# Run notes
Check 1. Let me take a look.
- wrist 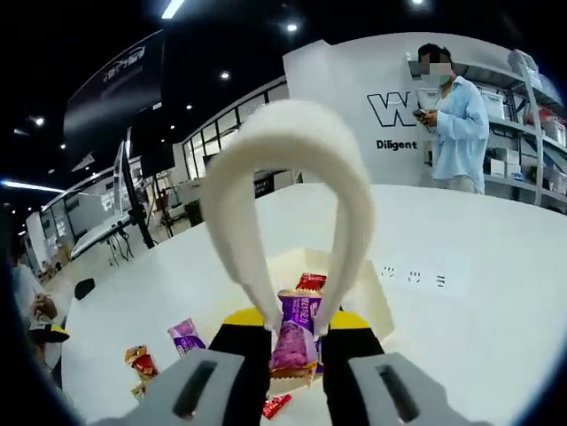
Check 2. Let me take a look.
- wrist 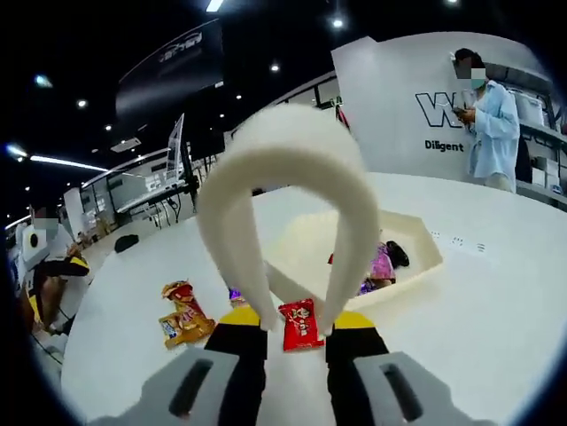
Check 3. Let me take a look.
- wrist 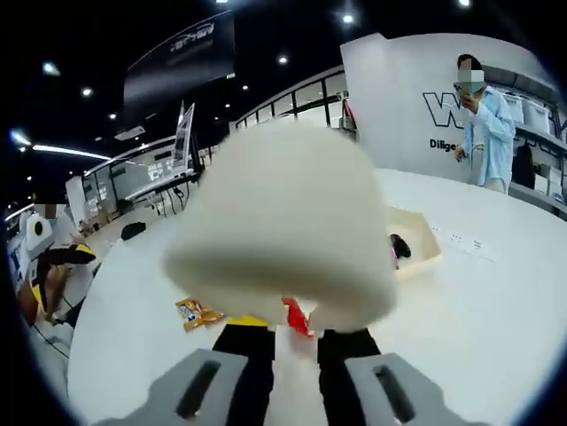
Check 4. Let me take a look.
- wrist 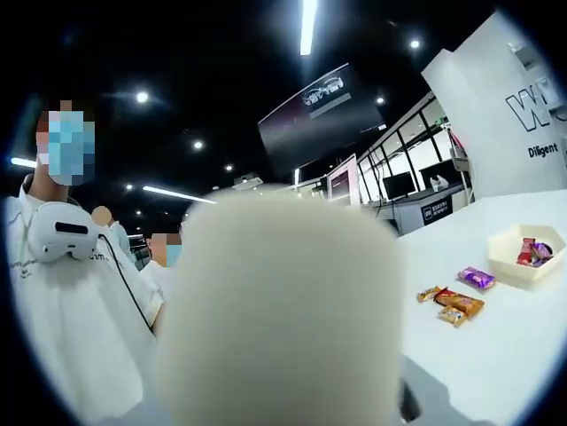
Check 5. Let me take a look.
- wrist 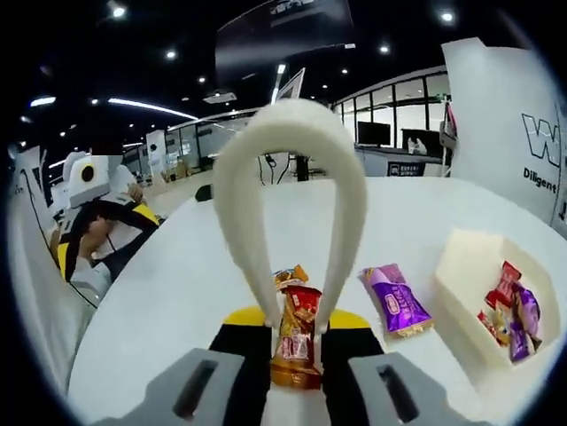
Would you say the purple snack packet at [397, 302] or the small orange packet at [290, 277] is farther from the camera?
small orange packet

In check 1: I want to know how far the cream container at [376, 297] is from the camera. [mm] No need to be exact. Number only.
178

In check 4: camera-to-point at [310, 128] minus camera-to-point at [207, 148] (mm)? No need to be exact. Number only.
-2330

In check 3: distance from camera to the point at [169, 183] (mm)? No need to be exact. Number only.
508

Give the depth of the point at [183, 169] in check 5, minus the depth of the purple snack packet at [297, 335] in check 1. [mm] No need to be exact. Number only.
4571

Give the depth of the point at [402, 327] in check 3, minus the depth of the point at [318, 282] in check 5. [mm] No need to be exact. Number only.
-53

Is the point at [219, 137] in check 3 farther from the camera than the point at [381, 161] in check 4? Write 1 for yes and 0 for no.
0

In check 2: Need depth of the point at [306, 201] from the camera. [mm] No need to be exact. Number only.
518

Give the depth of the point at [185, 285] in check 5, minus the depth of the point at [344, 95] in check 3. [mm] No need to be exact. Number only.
-2554

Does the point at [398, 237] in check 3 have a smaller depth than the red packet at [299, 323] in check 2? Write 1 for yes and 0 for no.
0

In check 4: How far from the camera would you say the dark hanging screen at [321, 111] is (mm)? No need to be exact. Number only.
695

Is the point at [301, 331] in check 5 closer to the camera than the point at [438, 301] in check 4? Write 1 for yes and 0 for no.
1

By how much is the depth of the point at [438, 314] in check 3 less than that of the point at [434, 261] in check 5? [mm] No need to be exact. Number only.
60

